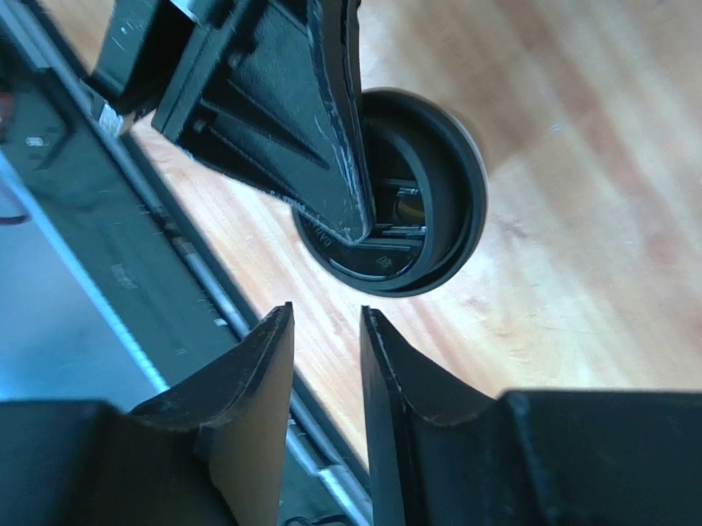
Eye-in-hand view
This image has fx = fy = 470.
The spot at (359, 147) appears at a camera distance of 16.3 cm.
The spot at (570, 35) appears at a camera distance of 23.2 cm.
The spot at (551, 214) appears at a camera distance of 26.6 cm.
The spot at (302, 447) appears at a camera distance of 41.9 cm.
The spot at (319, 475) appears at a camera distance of 42.4 cm.
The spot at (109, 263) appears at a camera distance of 43.2 cm.
